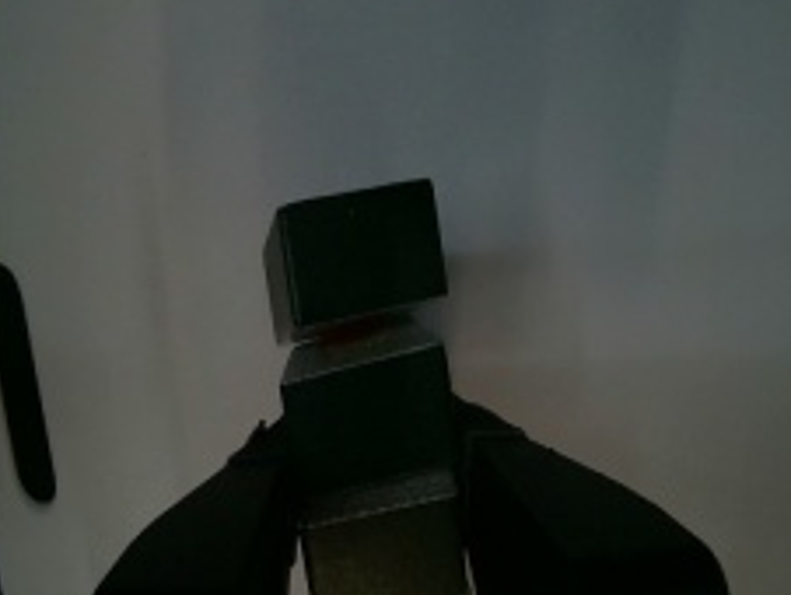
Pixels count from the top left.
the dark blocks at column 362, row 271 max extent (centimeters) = 3.2
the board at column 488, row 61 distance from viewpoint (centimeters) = 16.8
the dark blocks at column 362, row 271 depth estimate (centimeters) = 11.2
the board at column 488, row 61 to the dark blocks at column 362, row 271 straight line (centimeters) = 8.9
